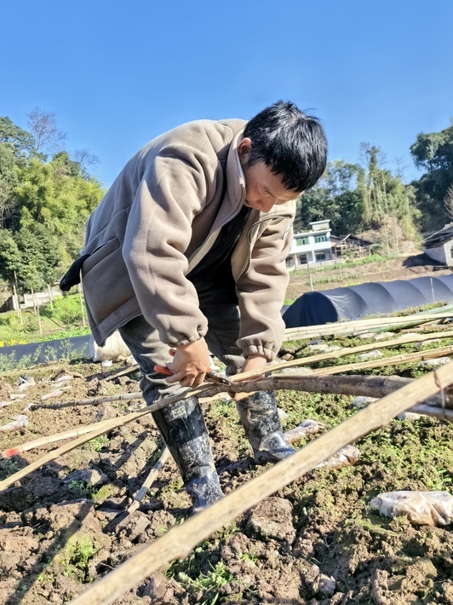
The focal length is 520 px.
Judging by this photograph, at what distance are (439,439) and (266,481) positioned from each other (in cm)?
184

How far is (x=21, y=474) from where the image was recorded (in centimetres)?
189

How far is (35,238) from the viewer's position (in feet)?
110

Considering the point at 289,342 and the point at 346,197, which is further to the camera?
the point at 346,197

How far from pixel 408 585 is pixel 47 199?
39302 millimetres

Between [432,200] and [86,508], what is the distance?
58986 millimetres

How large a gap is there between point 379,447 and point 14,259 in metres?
31.3

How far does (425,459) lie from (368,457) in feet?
0.75

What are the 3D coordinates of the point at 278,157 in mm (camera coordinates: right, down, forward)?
(170, -475, 1698)

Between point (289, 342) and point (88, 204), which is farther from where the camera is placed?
point (88, 204)

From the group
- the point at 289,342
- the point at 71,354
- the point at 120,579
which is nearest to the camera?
the point at 120,579

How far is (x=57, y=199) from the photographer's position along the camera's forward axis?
123 feet

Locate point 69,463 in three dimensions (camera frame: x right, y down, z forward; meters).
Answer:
(-0.87, 0.89, 2.83)

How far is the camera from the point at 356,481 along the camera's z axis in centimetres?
205

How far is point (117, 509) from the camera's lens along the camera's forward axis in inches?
91.7

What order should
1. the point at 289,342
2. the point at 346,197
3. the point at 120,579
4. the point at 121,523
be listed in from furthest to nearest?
1. the point at 346,197
2. the point at 289,342
3. the point at 121,523
4. the point at 120,579

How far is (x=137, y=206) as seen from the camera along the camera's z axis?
1.73 metres

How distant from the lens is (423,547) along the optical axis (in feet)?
5.16

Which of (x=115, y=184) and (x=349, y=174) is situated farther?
(x=349, y=174)

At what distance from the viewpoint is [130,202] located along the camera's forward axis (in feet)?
6.62

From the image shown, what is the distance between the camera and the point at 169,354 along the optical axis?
210 centimetres

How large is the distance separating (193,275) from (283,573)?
1208mm

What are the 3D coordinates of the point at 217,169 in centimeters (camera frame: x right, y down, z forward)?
(-3, -48, 185)
